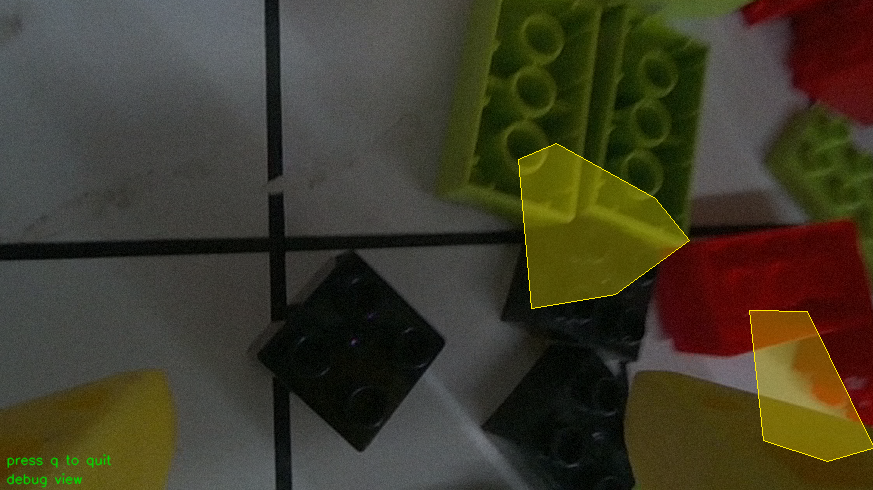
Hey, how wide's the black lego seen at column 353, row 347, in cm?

3.2 centimetres

